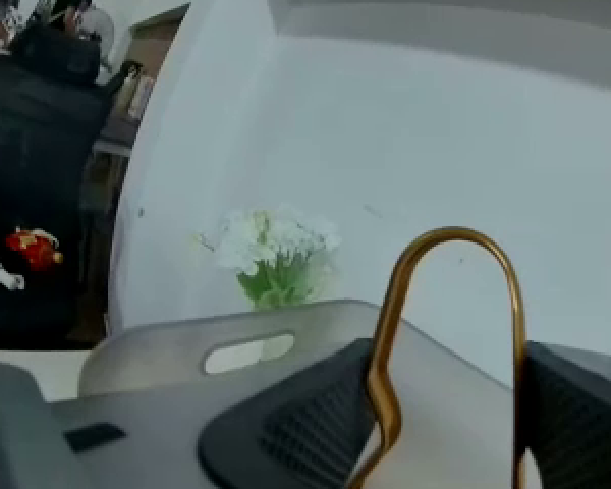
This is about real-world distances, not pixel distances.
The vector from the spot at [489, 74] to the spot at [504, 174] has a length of 16.0cm.
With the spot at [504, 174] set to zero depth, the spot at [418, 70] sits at 11.0cm.
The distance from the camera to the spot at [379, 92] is 50.2cm.
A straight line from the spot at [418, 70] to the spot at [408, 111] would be 7.7cm long.
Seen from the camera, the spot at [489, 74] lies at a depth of 34.2cm.
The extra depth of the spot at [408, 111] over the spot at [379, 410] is 35.3cm.
